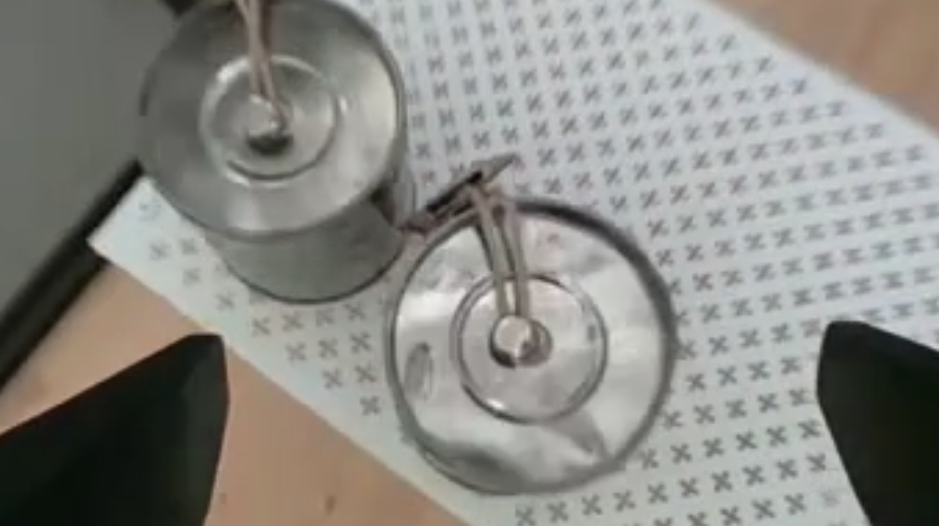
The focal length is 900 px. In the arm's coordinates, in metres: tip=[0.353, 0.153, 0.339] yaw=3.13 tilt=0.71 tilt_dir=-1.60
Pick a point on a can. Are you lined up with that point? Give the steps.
Can: pixel (275, 123)
Where the gripper would land if lowered vertically: (466, 454)
Offset right in the image ≈ -0.051 m
Offset up in the image ≈ 0.084 m
Image right, in the arm's axes = (cos(yaw), sin(yaw)) = (cos(3.13), sin(3.13)) = (-1.000, 0.012)
Image up, in the arm's axes = (-sin(yaw), cos(yaw)) = (-0.012, -1.000)
Move = offset right × image right + offset up × image up = -0.051 × (-1.000, 0.012) + 0.084 × (-0.012, -1.000) = (0.050, -0.085) m
Goal = tip + move = (0.353, 0.153) + (0.050, -0.085) = (0.403, 0.068) m
Length of the move = √(0.050² + (-0.085)²) = 0.099 m
Lined up (within 0.02 m)? 0.099 ≥ 0.02, so no
